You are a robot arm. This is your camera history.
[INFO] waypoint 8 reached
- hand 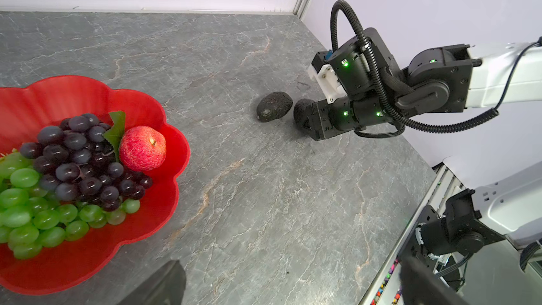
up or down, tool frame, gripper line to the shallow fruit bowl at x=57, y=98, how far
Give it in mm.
12 up
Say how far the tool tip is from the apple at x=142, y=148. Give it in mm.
270
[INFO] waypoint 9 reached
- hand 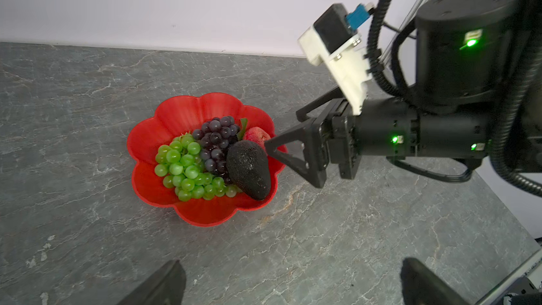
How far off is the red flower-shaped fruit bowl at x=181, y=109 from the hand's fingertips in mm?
398
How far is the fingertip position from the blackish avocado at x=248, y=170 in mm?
232
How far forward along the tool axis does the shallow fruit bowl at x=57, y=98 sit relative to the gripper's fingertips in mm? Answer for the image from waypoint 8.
237
